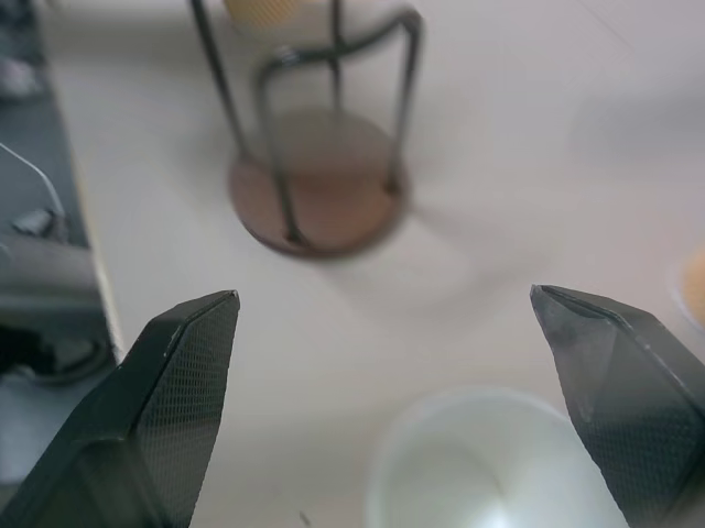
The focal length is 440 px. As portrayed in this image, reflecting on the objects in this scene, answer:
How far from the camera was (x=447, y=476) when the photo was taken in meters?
0.203

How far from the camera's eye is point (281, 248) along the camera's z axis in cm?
25.1

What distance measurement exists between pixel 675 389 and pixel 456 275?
0.622 feet

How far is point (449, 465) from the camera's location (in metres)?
0.205

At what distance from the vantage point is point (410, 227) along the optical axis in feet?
0.857

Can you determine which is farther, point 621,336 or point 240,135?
point 240,135

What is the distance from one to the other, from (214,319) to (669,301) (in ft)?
0.857

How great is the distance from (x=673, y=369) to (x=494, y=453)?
0.167 meters

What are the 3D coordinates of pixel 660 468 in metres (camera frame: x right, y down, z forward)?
(0.046, 0.030, 0.064)

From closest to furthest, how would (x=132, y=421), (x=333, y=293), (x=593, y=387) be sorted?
(x=132, y=421) < (x=593, y=387) < (x=333, y=293)

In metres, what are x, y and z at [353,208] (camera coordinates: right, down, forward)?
(0.003, -0.034, 0.261)

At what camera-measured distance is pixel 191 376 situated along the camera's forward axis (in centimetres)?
7.4

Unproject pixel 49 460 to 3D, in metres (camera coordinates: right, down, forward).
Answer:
(-0.038, 0.025, 0.055)

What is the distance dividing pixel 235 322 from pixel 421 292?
0.159 m

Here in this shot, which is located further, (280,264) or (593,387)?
(280,264)

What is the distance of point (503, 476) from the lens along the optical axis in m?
0.206

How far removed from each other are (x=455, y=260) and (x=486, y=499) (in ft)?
0.407

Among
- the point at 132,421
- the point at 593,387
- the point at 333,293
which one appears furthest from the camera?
the point at 333,293

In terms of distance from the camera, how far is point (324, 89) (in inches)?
11.63

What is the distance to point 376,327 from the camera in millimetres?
233

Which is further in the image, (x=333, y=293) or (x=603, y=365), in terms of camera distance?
(x=333, y=293)

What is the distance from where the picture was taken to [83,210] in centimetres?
26.2

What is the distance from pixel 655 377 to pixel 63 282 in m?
0.466
